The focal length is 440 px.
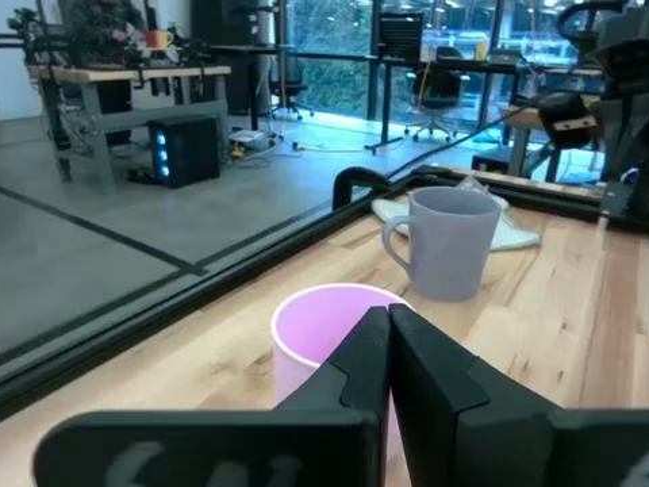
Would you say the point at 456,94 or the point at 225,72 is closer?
the point at 225,72

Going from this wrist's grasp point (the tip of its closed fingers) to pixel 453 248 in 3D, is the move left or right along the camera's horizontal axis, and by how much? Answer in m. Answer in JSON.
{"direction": "right", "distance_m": 0.107}

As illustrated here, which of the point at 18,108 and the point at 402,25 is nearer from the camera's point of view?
the point at 402,25

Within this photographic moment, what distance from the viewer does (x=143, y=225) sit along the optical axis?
8.775 feet

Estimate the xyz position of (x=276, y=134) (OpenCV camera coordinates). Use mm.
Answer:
(-491, -1126, 4579)

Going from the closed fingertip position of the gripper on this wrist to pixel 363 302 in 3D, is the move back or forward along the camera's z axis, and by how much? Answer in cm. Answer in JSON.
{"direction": "forward", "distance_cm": 17.7}

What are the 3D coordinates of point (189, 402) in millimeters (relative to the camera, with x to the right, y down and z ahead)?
(-96, 114, 316)

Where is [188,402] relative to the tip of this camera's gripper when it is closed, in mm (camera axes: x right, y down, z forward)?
(-112, 94, 208)

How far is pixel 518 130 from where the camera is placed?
72.96 inches

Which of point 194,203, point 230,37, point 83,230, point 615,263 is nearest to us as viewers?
point 615,263

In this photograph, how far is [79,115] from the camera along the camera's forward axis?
120.31 inches

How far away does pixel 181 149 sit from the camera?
125.78 inches

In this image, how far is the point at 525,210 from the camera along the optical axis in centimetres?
68.9

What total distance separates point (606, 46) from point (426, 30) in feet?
11.565

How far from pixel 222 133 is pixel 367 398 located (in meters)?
3.654

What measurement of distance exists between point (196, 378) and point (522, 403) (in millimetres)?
319

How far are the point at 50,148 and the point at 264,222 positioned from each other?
2823 mm

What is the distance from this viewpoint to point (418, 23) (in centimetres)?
344.7

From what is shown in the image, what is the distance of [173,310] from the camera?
1.342 ft

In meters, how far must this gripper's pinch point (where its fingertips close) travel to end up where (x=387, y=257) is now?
0.427

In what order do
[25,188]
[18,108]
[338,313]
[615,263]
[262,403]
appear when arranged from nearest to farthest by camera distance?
[338,313], [262,403], [615,263], [25,188], [18,108]

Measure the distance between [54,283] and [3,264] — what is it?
0.386 m

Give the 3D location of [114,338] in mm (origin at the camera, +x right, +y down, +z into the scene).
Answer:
(-171, 78, 364)

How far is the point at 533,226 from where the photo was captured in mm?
629

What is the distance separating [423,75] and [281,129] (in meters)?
1.829

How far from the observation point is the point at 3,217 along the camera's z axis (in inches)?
108.16
